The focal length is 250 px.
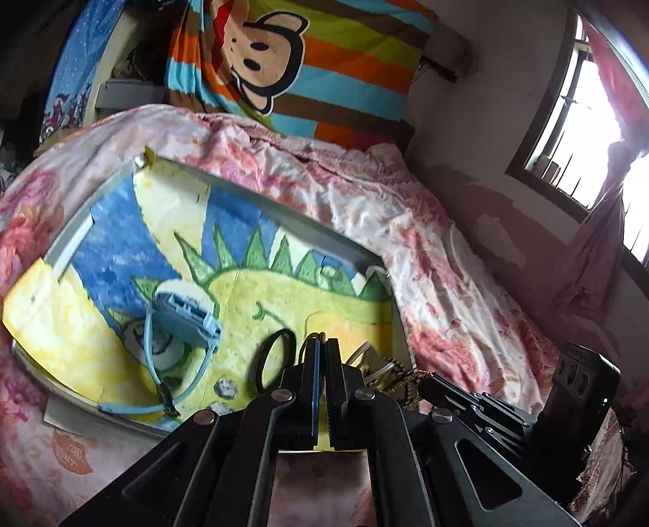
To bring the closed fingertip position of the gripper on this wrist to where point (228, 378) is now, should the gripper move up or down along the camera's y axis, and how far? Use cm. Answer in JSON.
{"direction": "down", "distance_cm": 3.9}

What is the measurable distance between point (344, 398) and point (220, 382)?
130 mm

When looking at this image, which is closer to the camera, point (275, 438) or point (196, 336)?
point (275, 438)

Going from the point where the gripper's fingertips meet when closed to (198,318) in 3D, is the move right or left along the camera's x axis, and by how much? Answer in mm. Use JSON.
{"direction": "left", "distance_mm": 78}

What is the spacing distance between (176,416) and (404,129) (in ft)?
6.388

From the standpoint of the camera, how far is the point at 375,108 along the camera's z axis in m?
1.268

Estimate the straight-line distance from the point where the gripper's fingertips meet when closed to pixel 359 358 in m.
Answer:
0.079

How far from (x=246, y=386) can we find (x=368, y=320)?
6.82 inches

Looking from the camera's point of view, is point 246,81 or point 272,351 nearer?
point 272,351

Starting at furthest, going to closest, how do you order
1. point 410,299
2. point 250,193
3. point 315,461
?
point 410,299 > point 250,193 > point 315,461

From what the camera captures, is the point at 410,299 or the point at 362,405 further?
the point at 410,299

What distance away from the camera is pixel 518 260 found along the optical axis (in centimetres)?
86.3

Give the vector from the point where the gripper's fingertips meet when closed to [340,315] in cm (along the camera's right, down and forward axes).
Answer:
(2.3, 0.3, 15.4)

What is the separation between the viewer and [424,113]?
143.8 centimetres

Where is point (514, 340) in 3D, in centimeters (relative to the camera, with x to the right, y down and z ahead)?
(52.6, 15.7, 51.4)

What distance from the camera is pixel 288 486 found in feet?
0.475

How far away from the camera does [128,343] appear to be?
0.139 m

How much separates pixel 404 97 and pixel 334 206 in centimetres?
129.0

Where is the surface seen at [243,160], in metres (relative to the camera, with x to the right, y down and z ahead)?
(-0.152, -0.240, 0.431)

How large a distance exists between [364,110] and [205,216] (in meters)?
1.484

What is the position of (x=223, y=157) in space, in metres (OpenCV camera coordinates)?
(-0.157, -0.203, 0.347)

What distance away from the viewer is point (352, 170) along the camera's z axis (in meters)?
1.170

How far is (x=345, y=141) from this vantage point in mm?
1366

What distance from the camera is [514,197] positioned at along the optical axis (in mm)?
893

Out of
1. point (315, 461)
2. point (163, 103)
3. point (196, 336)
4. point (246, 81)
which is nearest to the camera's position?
point (196, 336)

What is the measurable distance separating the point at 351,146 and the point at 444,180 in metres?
0.613

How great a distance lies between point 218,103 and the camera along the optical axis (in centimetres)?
87.5
